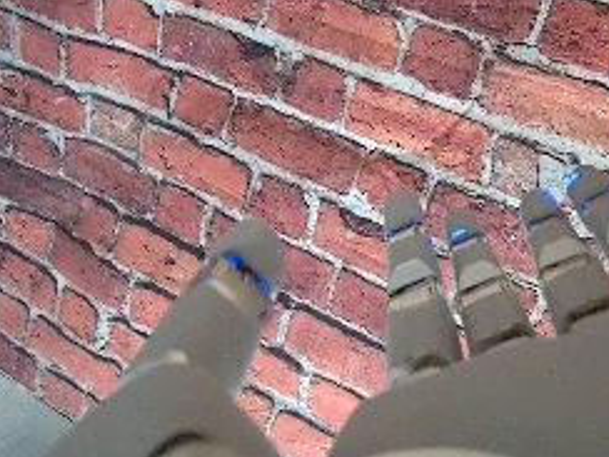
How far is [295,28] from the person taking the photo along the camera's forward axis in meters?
0.669

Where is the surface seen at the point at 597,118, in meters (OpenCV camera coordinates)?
(0.291, -0.100, 0.501)

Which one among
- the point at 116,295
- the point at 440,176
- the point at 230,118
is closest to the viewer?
the point at 440,176

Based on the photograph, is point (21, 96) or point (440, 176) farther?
point (21, 96)

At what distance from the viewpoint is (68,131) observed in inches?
35.49

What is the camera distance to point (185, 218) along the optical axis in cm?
79.8

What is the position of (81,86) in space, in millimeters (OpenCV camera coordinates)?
(-306, -189, 874)

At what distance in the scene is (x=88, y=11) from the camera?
84.0cm

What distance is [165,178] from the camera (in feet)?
2.662

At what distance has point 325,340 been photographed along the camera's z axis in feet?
2.329

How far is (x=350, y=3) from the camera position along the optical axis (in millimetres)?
626

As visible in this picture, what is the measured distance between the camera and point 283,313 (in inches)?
29.04

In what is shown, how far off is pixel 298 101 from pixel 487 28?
243mm

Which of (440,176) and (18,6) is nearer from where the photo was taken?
(440,176)

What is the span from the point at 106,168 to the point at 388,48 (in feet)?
1.520

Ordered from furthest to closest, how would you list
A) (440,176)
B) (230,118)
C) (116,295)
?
(116,295)
(230,118)
(440,176)

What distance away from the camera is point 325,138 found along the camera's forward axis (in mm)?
668

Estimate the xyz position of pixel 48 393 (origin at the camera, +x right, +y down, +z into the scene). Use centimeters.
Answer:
(-39.1, 23.9, 101.0)

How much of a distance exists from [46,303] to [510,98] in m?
0.778

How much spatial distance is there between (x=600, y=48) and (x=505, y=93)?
3.96 inches

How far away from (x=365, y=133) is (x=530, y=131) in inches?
7.48

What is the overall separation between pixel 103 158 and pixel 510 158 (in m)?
0.588
